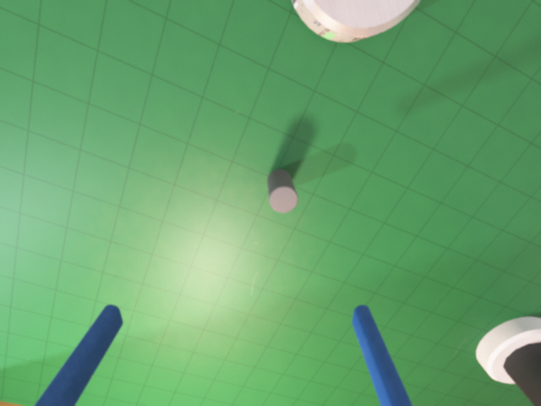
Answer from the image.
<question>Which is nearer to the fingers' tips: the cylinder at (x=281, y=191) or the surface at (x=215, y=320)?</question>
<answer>cylinder at (x=281, y=191)</answer>
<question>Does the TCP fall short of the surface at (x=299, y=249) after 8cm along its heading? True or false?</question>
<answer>true</answer>
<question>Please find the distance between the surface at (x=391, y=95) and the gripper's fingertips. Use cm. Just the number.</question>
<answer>19.3</answer>
